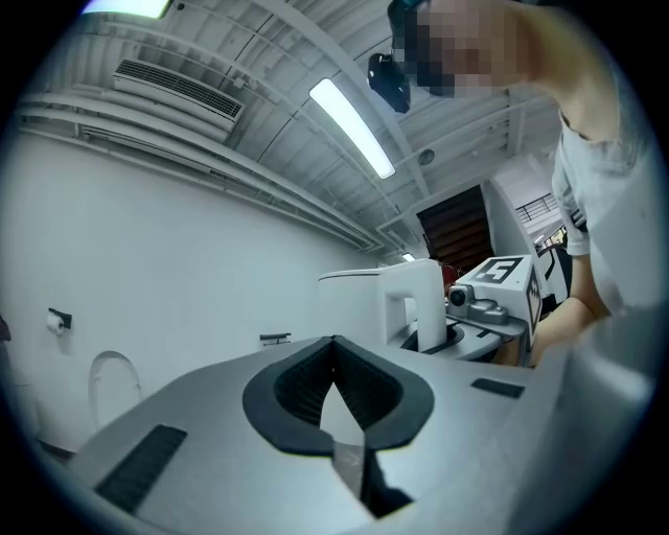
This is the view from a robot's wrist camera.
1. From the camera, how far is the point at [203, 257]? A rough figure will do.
approx. 4 feet
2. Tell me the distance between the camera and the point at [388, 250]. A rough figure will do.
approx. 13 feet
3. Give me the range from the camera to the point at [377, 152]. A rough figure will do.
approx. 4 feet
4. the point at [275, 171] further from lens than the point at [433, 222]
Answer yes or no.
no
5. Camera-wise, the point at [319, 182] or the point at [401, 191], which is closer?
the point at [319, 182]
